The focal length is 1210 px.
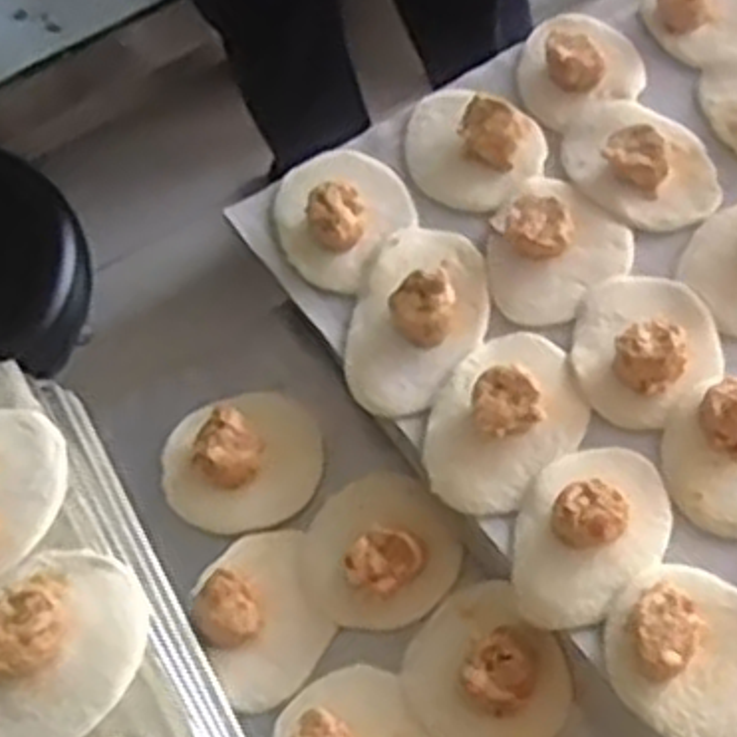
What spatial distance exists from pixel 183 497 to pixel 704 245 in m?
0.352

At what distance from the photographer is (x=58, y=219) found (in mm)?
1093

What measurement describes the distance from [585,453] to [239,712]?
235mm

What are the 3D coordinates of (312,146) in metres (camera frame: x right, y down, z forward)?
(-0.062, -0.265, 1.486)

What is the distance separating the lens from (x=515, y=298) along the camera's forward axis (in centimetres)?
73.7

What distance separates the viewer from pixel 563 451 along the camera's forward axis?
681mm

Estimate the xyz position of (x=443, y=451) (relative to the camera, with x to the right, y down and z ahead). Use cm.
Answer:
(4.3, 4.8, 68.7)

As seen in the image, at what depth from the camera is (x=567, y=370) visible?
705mm

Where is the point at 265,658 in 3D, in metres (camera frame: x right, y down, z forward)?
(-0.055, 0.160, 0.680)

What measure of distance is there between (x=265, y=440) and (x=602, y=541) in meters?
0.231

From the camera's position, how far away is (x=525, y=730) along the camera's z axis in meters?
0.637

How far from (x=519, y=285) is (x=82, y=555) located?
0.959ft

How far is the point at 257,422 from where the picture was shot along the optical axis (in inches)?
30.21

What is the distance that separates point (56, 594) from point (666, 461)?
0.331 meters

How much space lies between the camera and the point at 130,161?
76.29 inches

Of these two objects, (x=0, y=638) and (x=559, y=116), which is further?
(x=559, y=116)

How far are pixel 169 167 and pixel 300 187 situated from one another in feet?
3.892

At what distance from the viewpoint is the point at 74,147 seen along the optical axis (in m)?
1.906

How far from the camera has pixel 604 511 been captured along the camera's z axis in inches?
24.97
